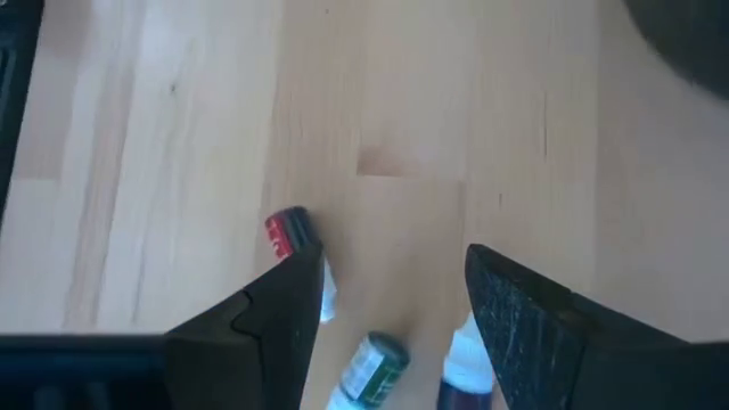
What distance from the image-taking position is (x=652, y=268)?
0.416 ft

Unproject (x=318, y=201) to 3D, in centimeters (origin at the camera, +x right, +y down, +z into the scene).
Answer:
(-2.2, -0.2, 17.0)

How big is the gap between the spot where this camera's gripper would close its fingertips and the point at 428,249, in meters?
0.04

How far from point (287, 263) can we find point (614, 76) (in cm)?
13.8

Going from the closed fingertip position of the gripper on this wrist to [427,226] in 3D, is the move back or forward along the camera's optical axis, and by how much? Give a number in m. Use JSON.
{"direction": "forward", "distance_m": 0.044}

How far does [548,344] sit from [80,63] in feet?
0.99

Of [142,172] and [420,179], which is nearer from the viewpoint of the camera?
[420,179]

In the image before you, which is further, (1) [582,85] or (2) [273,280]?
(1) [582,85]

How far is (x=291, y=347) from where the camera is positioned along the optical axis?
7.5 centimetres

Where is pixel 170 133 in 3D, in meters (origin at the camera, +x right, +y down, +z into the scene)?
(-0.109, -0.039, 0.205)

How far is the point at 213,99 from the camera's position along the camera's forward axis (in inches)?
7.81

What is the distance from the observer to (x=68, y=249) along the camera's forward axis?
0.22m

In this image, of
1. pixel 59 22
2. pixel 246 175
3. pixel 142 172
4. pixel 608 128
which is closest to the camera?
pixel 608 128

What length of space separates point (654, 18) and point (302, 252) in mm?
142

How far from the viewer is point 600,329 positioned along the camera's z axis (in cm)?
6.0

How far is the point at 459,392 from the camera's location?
0.409ft

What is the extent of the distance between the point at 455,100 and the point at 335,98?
0.06 metres

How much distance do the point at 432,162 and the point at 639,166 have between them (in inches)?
2.94

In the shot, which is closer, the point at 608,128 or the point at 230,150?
the point at 608,128

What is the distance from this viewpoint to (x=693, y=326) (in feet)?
0.40

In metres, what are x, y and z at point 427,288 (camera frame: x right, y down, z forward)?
(0.025, 0.034, 0.149)

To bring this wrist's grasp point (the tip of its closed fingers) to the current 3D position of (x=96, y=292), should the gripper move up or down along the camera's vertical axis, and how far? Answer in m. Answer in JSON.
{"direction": "down", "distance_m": 0.031}

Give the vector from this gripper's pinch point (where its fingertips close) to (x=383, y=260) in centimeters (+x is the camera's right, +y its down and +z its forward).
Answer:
(-0.3, 0.5, 4.8)

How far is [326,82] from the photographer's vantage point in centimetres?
17.8

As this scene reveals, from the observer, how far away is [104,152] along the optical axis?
22.0 cm

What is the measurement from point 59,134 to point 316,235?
197mm

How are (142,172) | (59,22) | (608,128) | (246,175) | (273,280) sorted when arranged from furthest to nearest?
(59,22) > (142,172) > (246,175) > (608,128) > (273,280)
